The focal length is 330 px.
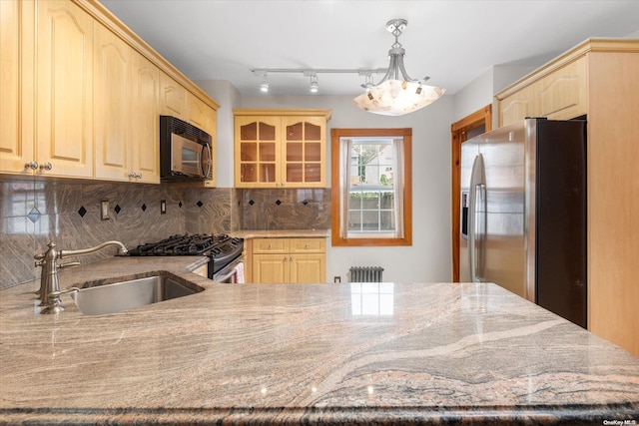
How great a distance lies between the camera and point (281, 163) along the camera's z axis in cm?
374

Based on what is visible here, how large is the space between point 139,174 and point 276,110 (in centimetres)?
197

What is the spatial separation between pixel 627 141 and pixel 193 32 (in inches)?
120

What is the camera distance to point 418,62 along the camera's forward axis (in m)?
3.09

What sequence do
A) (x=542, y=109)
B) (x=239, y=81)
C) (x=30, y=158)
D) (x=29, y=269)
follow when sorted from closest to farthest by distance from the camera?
(x=30, y=158) < (x=29, y=269) < (x=542, y=109) < (x=239, y=81)

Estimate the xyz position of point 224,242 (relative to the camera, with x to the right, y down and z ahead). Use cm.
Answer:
(-80, 25, 279)

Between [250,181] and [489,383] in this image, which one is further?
[250,181]

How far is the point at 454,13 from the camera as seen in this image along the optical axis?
89.0 inches

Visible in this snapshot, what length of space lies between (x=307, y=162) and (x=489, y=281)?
2.22 m

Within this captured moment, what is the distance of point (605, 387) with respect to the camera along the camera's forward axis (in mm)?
612

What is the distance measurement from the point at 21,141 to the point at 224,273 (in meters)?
1.45

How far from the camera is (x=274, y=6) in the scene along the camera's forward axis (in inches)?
85.7

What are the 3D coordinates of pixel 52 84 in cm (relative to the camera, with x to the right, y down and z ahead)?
(-111, -53, 138)

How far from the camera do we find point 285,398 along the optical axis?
585 mm

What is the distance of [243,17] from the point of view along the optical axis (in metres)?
2.30

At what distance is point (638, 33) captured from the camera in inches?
97.5

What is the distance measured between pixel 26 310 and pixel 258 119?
2.97 m

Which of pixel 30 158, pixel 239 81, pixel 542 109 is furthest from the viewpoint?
pixel 239 81

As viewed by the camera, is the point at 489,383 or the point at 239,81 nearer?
the point at 489,383

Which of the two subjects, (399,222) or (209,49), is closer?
(209,49)

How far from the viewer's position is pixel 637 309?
2.05 meters

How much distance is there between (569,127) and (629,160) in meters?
0.45

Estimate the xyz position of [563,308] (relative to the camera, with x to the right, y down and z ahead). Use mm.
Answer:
(1478, 580, 2014)
